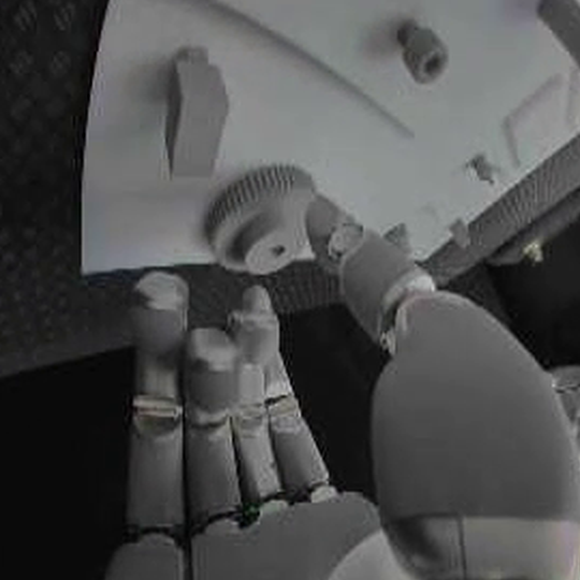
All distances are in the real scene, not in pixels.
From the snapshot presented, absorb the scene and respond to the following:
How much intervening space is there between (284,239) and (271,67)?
68 mm

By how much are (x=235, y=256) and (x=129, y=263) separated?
2.13 inches

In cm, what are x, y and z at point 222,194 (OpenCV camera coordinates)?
(-3.1, -3.5, 13.0)

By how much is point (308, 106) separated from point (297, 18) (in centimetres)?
4.1

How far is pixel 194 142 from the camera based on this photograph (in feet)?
0.233

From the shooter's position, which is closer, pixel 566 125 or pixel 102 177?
pixel 102 177

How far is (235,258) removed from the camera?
0.150m

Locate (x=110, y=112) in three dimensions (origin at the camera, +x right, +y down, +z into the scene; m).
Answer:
(-0.057, -0.045, 0.077)

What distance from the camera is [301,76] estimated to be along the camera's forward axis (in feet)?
0.311

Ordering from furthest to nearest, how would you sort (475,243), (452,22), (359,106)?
(475,243)
(359,106)
(452,22)

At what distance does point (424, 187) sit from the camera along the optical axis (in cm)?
20.4

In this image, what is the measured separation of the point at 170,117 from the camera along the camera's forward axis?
0.247 ft

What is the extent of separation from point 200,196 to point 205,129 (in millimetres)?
58

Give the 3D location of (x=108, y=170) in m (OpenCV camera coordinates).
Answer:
(-0.066, -0.035, 0.092)

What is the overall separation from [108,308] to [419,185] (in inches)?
8.74

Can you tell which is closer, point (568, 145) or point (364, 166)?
point (364, 166)

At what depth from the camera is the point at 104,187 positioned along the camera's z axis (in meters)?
0.097

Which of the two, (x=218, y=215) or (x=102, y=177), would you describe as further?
(x=218, y=215)

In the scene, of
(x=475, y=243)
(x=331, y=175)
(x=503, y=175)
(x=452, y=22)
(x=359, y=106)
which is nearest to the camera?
(x=452, y=22)

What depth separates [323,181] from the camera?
15.3cm

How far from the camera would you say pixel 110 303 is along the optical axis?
157mm

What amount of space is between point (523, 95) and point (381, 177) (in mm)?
113

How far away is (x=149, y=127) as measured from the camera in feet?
0.289
